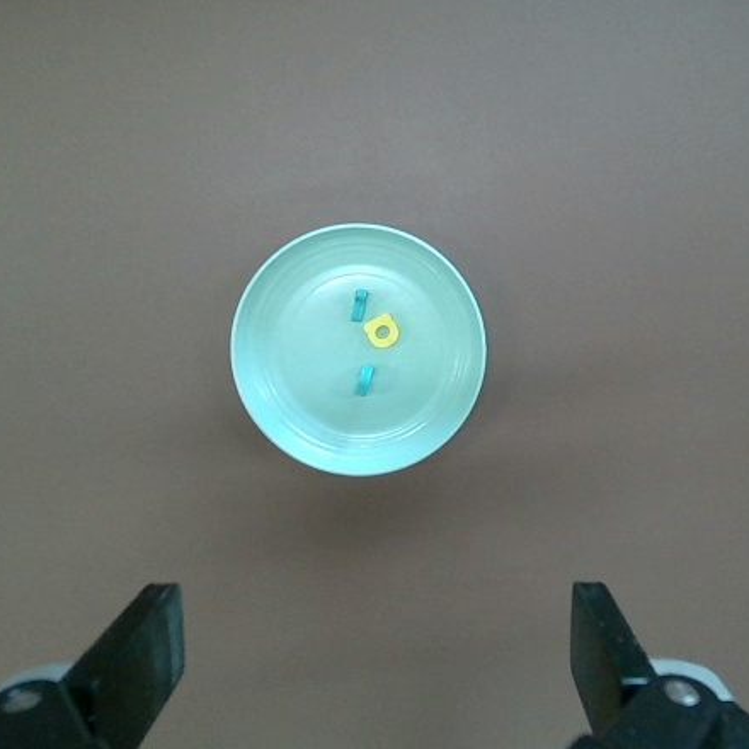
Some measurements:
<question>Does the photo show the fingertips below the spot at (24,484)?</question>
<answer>Yes.</answer>
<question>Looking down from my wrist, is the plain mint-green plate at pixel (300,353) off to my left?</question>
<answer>Yes.</answer>
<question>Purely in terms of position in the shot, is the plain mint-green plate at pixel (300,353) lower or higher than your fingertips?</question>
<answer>Higher.</answer>
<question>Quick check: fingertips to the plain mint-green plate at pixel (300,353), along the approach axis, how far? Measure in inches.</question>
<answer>14.6 inches.</answer>
